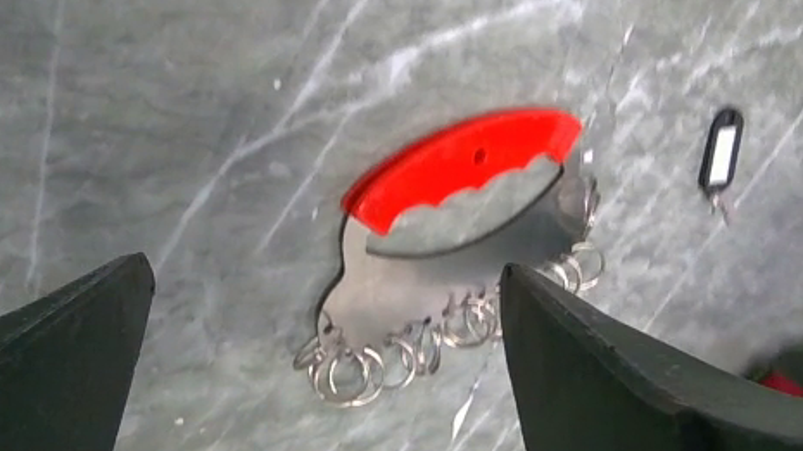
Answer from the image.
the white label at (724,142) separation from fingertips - 11.8 inches
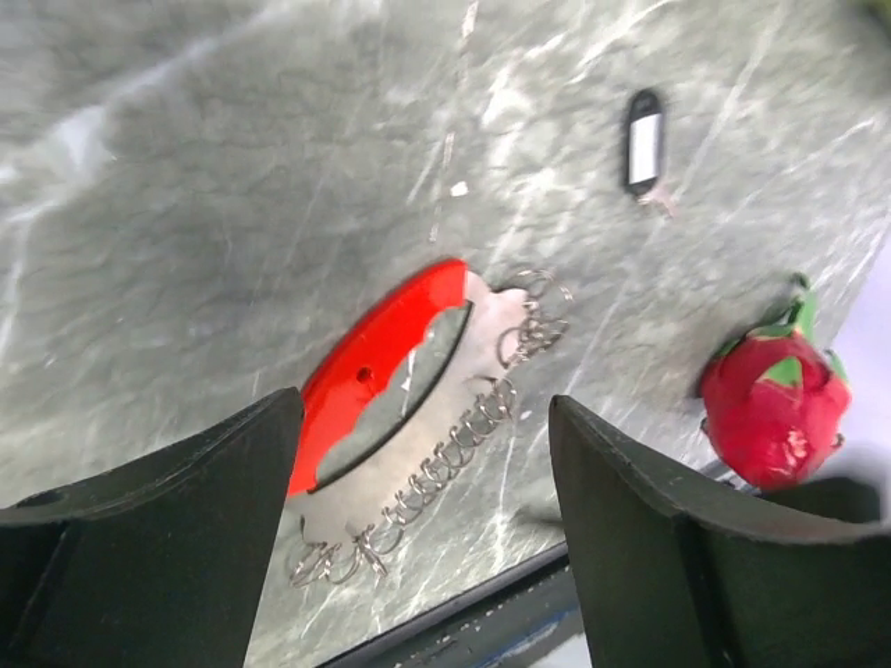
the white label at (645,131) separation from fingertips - 7.1 inches
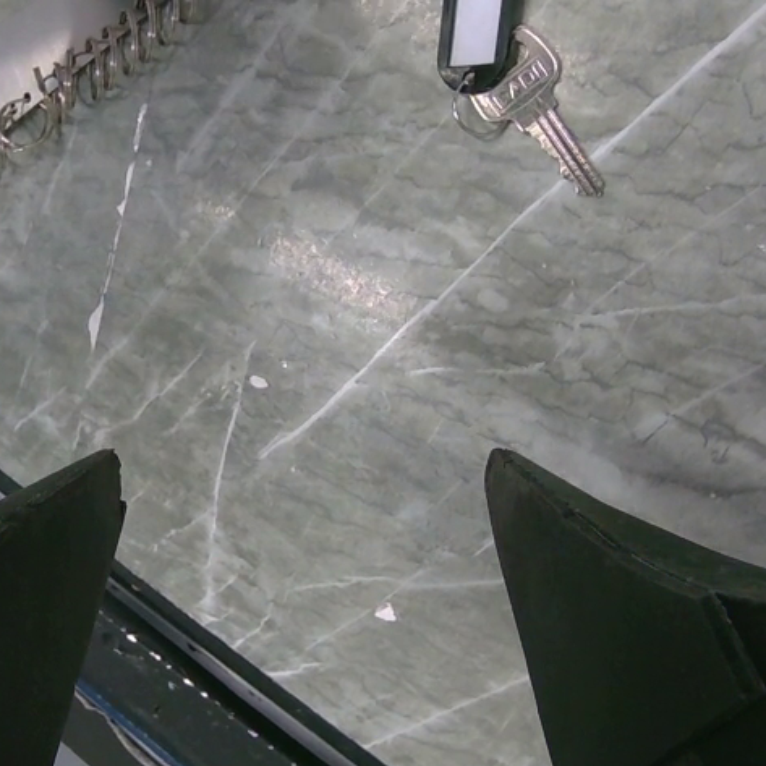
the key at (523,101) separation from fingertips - 4.9 inches
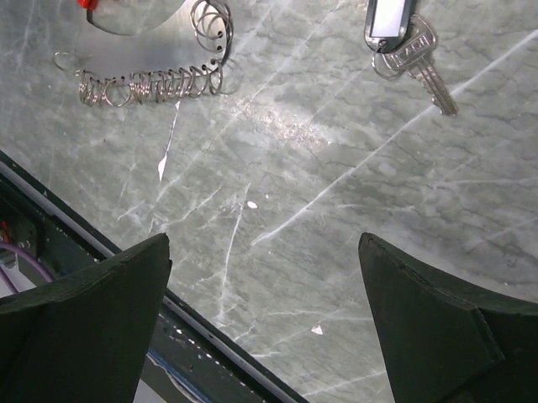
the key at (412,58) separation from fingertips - 4.6 inches
